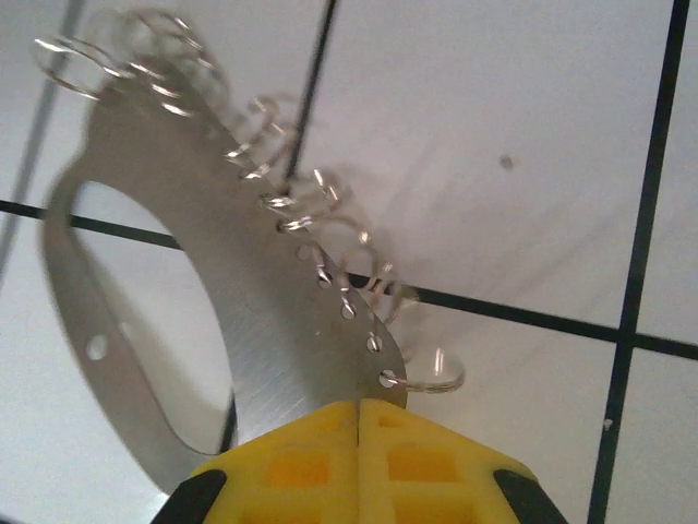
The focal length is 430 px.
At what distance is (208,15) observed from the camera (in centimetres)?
14.8

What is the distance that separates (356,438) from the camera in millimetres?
73

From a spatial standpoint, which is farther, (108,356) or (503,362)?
(108,356)

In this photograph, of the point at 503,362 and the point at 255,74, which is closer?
the point at 503,362

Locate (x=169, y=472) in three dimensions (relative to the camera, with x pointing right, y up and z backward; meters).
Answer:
(-0.054, -0.062, -0.129)

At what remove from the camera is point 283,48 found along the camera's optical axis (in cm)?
14.0

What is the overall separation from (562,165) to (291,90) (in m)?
0.085

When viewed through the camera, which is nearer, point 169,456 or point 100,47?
point 169,456

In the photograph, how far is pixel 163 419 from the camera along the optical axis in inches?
5.18

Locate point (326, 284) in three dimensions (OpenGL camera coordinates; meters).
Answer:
(-0.006, -0.005, -0.124)

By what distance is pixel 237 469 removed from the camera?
64mm

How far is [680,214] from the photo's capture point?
0.111 metres

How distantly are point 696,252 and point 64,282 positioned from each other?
7.44 inches

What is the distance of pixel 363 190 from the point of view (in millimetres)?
129

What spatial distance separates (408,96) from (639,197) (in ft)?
0.228

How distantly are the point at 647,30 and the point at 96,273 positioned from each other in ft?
0.597

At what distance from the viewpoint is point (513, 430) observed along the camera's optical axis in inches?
4.41
